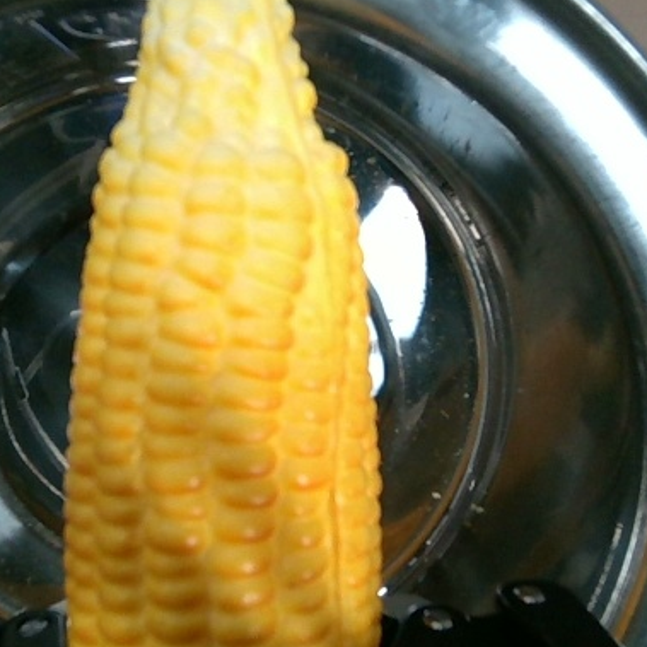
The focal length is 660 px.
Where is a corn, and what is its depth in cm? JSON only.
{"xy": [229, 413], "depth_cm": 9.1}
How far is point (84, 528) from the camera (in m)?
0.096
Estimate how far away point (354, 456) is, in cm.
10.2
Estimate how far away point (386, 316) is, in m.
0.209
